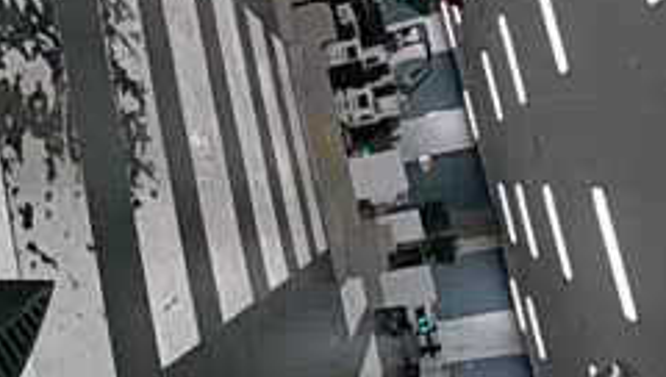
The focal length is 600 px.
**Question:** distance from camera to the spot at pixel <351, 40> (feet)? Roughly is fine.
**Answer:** 30 ft

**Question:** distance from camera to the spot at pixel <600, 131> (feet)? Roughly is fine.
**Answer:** 18 ft

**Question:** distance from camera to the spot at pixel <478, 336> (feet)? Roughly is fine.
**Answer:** 50 ft

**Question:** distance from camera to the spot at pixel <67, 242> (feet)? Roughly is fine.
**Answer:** 6 ft

